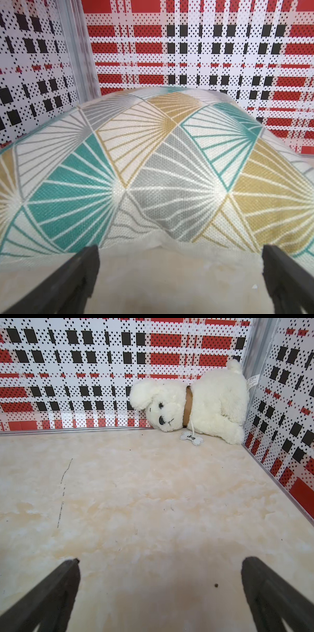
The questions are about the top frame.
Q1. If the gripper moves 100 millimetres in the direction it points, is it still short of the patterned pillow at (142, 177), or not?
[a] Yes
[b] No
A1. b

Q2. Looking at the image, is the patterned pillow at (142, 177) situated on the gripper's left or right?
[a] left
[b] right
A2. a

